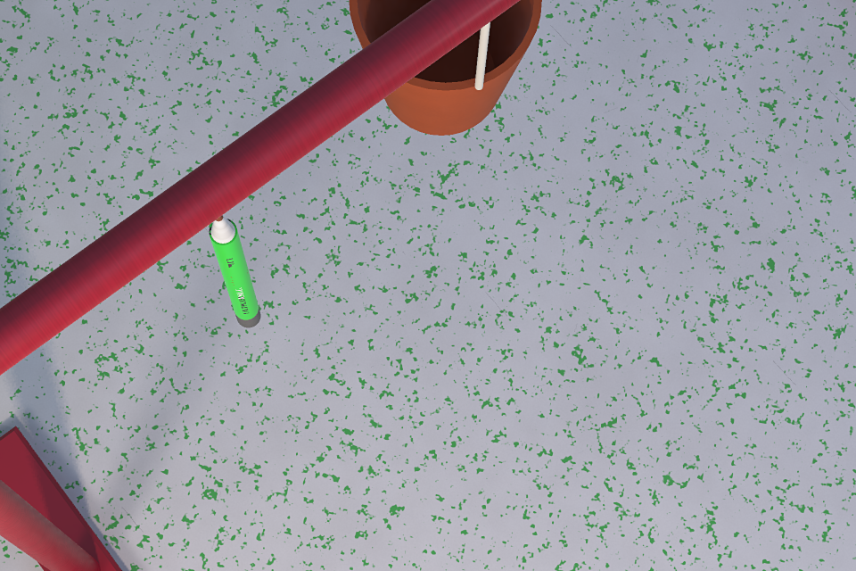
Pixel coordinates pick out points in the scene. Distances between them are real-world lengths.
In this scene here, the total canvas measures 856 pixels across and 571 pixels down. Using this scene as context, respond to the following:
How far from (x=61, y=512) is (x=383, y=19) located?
340 millimetres

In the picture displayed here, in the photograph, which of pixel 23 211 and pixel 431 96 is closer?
pixel 431 96

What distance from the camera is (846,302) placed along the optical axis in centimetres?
104.6

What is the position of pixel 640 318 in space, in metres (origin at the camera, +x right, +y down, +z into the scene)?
(0.108, 0.017, 1.042)

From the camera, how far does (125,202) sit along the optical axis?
1054 mm

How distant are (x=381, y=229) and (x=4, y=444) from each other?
0.218m

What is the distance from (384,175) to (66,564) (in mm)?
273

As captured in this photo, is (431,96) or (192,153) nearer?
(431,96)

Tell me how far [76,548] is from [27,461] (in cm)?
10.0

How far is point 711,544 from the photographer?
1.014 meters

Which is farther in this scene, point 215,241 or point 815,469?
point 815,469

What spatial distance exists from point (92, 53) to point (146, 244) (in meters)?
0.474

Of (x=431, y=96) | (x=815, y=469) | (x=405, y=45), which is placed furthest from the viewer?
(x=815, y=469)

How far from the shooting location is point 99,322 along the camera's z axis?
103.8cm

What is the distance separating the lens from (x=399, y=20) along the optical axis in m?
0.809

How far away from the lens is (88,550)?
99.7 centimetres

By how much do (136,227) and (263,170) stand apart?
4.3 centimetres

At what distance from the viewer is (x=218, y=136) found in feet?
3.490

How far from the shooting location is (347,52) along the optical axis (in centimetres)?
107.6

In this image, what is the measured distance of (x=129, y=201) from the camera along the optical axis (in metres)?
1.054

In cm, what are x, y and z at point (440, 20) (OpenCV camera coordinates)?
(0.4, -8.3, 64.1)

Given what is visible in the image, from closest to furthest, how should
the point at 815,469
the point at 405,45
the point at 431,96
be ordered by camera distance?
the point at 405,45
the point at 431,96
the point at 815,469

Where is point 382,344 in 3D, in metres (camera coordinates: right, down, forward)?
(-0.023, 0.030, 1.037)
